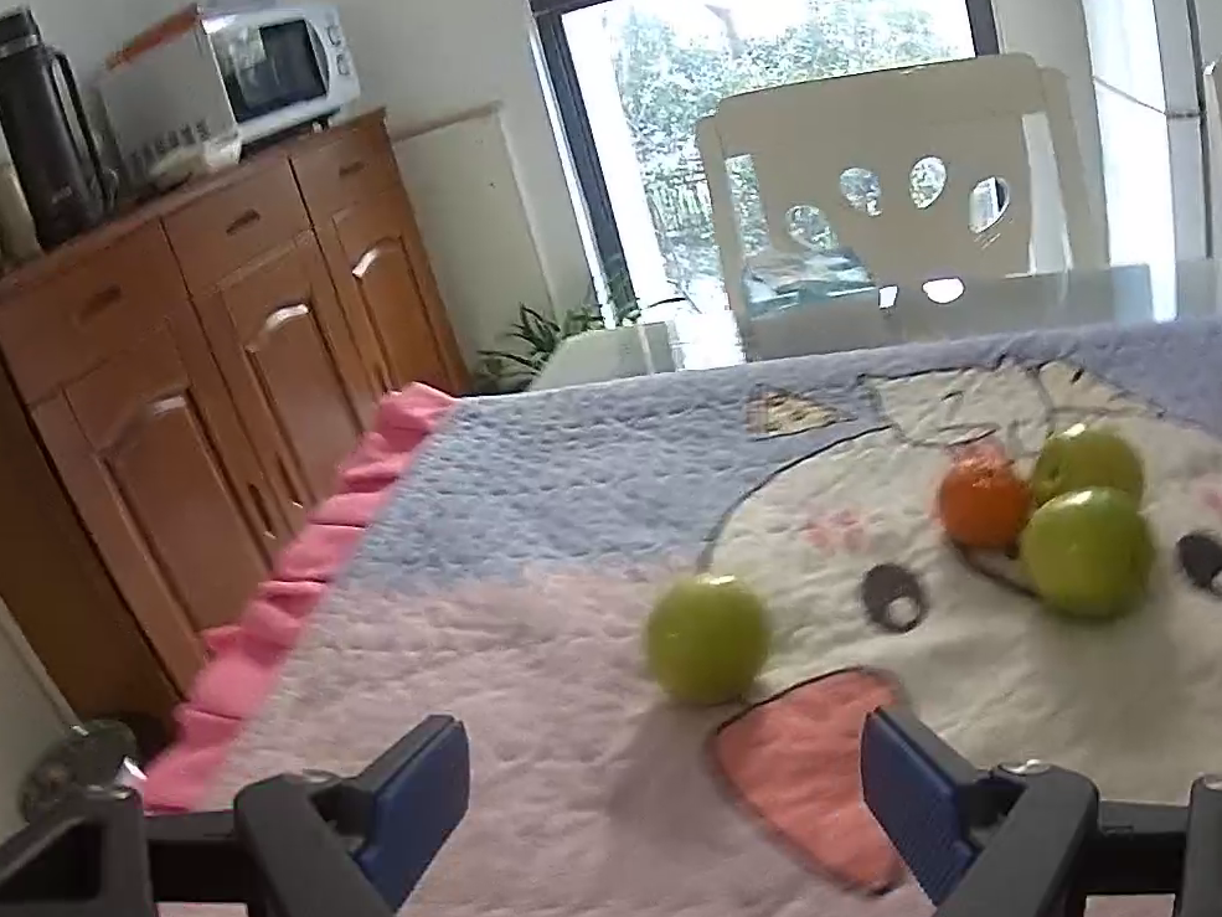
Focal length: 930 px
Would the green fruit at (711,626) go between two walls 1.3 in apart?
no
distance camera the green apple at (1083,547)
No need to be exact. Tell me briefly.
12 in from the camera.
